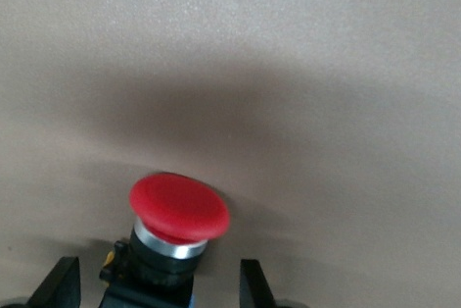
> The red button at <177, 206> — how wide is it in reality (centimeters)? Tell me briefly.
3.9 cm wide.
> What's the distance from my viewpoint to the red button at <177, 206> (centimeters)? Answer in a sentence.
The red button at <177, 206> sits about 14.3 cm away.
